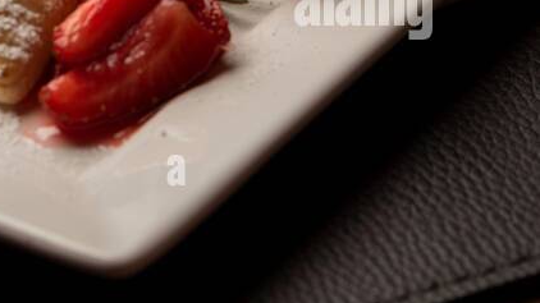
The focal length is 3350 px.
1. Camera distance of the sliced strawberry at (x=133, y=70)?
61.4 cm.
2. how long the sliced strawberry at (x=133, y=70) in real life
3.6 cm.
